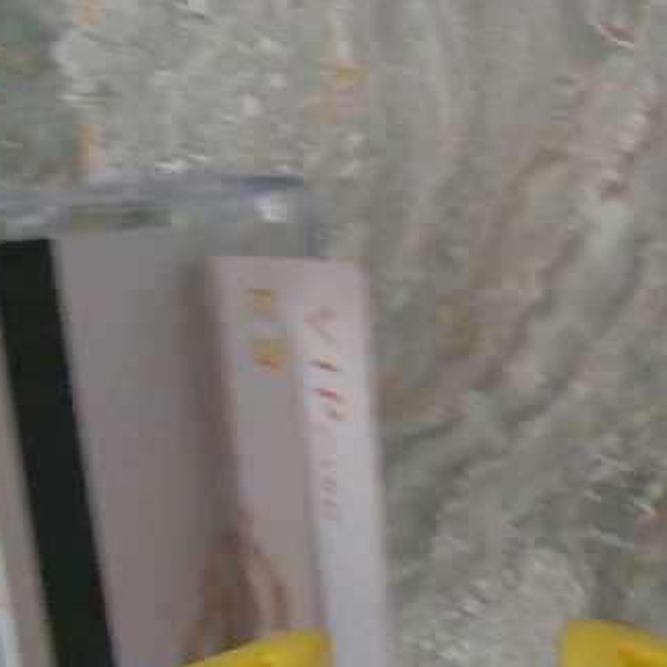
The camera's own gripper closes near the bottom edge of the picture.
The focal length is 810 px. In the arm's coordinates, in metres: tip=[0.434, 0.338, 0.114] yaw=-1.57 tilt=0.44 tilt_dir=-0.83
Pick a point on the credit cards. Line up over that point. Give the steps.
Credit cards: pixel (129, 459)
Where the gripper would land: (308, 458)
Gap right in the image ≈ -0.034 m
Gap up in the image ≈ 0.017 m
Image right, in the arm's axes = (cos(yaw), sin(yaw)) = (cos(-1.57), sin(-1.57)) = (0.001, -1.000)
Image up, in the arm's axes = (-sin(yaw), cos(yaw)) = (1.000, 0.001)
Move = gap right * image right + gap up * image up = -0.034 * (0.001, -1.000) + 0.017 * (1.000, 0.001) = (0.017, 0.034) m
New position = tip + move = (0.434, 0.338) + (0.017, 0.034) = (0.451, 0.372) m
Length of the move = sqrt(0.017^2 + 0.034^2) = 0.038 m
Lined up before the move (within 0.02 m)? 0.038 >= 0.02, so no
